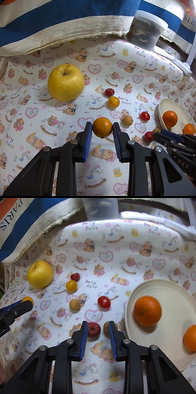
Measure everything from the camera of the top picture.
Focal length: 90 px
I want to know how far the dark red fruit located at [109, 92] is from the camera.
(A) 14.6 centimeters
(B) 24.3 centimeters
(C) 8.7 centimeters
B
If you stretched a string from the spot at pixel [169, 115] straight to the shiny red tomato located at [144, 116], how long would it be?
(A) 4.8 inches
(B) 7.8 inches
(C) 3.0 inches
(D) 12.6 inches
C
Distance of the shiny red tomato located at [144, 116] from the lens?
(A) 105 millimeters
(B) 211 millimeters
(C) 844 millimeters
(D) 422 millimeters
B
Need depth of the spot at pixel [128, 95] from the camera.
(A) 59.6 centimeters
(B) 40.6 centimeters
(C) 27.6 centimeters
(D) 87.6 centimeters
C
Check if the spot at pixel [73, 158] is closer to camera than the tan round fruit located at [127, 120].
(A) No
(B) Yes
B
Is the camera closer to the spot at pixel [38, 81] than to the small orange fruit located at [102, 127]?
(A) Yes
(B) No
B
